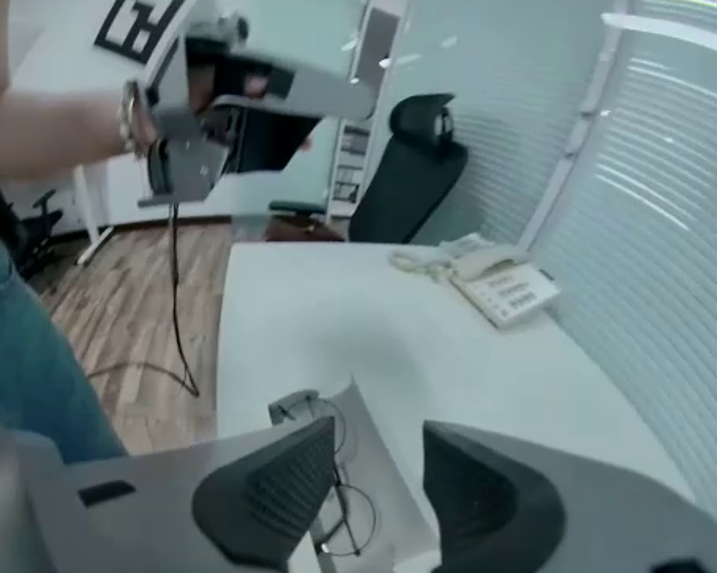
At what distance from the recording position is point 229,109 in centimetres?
13.6

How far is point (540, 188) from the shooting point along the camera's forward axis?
0.457m

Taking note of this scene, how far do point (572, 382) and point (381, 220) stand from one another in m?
0.748

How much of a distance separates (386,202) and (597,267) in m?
0.682

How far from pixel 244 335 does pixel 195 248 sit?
1.673 meters

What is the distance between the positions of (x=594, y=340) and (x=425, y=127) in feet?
2.295

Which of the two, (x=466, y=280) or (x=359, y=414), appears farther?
(x=466, y=280)

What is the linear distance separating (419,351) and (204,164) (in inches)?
11.43

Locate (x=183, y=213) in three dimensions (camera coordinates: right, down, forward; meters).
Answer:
(-1.425, -0.605, 1.733)

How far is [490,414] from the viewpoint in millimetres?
228

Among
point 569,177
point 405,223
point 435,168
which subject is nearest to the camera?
point 569,177

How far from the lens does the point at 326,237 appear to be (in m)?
0.695

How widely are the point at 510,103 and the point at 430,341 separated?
2.253 feet

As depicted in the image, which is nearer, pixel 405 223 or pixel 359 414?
pixel 359 414

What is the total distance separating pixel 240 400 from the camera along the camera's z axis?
20.7cm

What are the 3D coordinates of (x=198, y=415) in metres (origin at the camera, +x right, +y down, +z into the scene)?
(-0.605, 0.459, 0.733)

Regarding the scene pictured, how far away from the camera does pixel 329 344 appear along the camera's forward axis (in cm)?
28.3

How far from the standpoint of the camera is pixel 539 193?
0.462 m

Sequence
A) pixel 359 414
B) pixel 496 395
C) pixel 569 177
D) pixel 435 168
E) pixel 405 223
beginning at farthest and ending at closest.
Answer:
pixel 405 223, pixel 435 168, pixel 569 177, pixel 496 395, pixel 359 414

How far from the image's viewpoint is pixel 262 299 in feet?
1.075

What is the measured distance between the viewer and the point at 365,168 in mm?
1404

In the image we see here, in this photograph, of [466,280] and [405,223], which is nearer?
[466,280]

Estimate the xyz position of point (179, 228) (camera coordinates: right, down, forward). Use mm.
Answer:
(-1472, -495, 1744)
